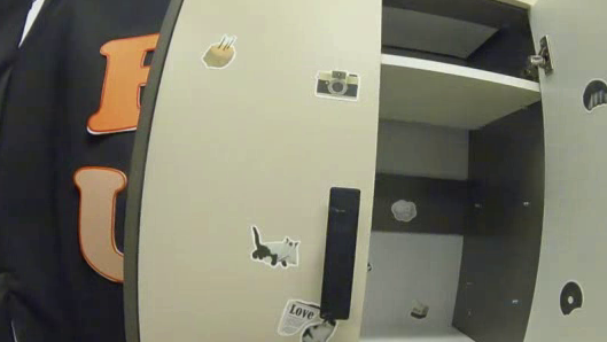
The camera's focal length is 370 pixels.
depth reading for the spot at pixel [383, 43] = 689 mm
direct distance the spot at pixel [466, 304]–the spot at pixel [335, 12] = 626 mm
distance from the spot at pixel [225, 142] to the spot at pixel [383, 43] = 461 mm
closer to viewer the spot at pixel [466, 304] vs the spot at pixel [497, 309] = The spot at pixel [497, 309]
